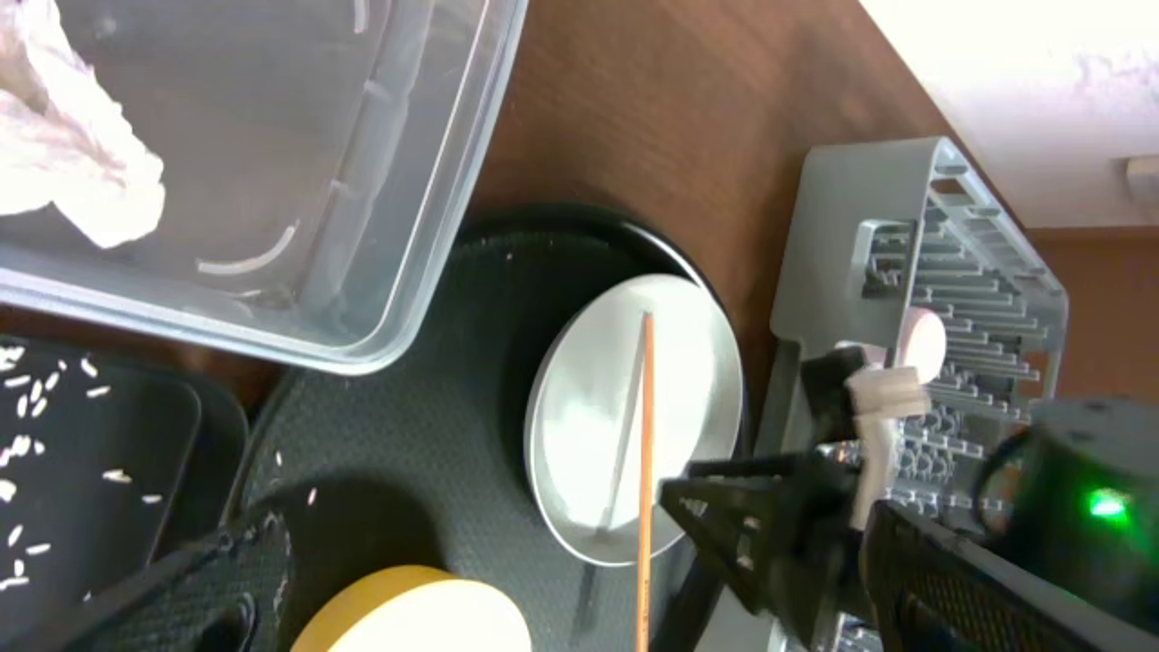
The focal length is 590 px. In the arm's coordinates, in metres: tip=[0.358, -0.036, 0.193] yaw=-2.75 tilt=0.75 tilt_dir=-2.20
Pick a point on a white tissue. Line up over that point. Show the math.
White tissue: pixel (78, 163)
Spot straight below the gripper: (286, 369)
Offset right in the picture ≈ -0.063 m
Offset up in the picture ≈ 0.072 m
Picture right, in the arm's axes = (cos(yaw), sin(yaw)) = (cos(-2.75), sin(-2.75)) = (-0.924, -0.382)
Picture up, in the arm's axes = (-sin(yaw), cos(yaw)) = (0.382, -0.924)
Move = offset right · picture right + offset up · picture up = -0.063 · (-0.924, -0.382) + 0.072 · (0.382, -0.924) = (0.086, -0.042) m
Goal = tip + move = (0.358, -0.036) + (0.086, -0.042) = (0.444, -0.078) m
Distance to move = √(0.086² + (-0.042)²) = 0.096 m
Lined up to begin with (within 0.02 m)? 0.096 ≥ 0.02, so no
